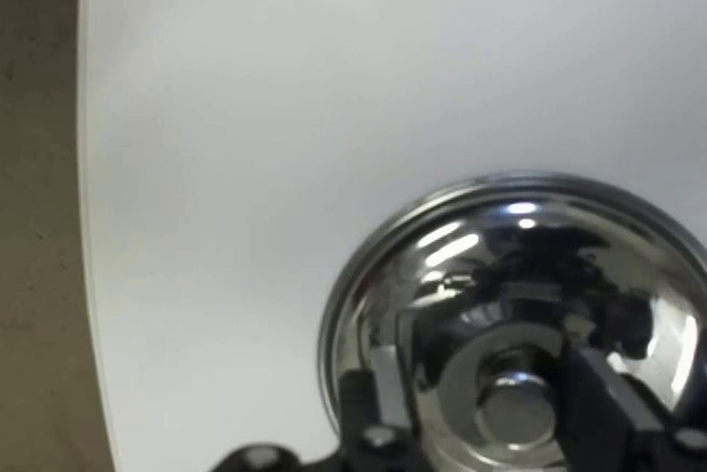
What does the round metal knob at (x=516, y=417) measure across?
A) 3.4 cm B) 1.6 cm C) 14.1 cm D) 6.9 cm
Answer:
B
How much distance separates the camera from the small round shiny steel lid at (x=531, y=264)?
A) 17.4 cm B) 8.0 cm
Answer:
A
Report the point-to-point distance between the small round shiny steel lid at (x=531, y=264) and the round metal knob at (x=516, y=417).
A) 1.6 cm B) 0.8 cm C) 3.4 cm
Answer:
C
